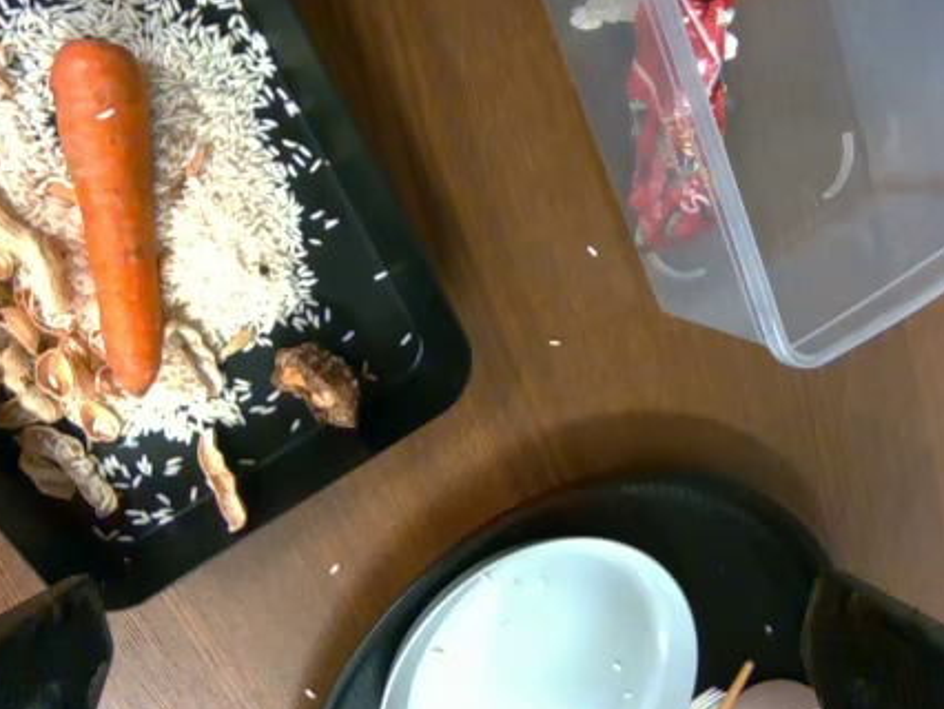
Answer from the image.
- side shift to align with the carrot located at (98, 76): Left 127 millimetres.
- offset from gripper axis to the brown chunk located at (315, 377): Left 62 millimetres / down 70 millimetres.
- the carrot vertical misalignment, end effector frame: Up 51 millimetres.
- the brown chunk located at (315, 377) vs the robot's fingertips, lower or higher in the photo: Higher.
